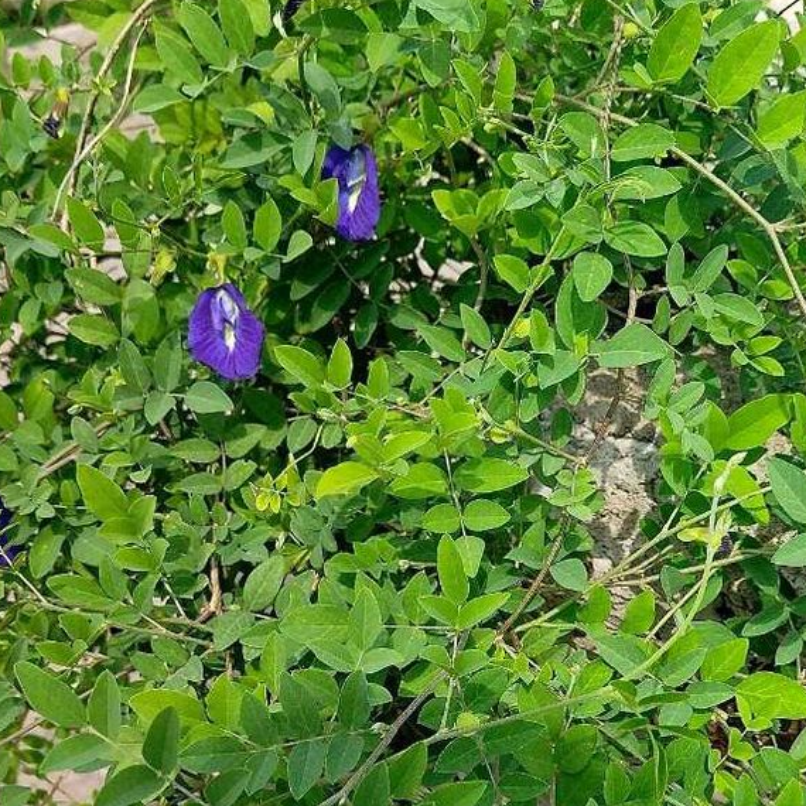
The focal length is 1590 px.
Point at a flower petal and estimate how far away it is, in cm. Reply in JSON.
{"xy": [225, 333], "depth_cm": 82.4}
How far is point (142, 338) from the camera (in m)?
0.853
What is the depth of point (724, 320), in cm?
76.6
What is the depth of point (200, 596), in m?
0.854
